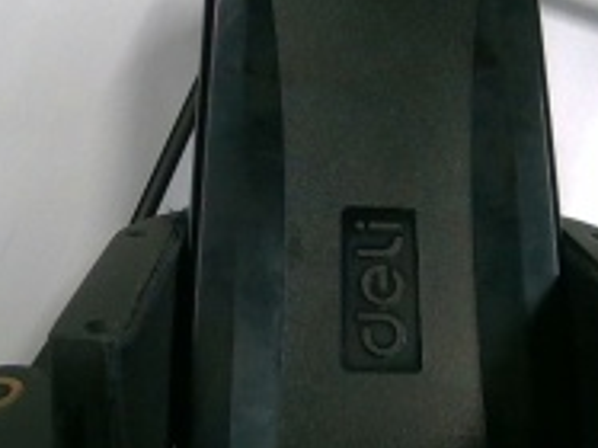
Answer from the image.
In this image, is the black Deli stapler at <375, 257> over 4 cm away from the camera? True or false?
true
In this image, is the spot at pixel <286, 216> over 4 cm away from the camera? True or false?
true
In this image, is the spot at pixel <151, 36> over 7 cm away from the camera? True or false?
true
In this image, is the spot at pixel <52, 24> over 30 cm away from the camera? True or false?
false
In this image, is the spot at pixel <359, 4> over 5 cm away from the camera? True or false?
true
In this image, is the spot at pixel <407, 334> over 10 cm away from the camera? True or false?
false
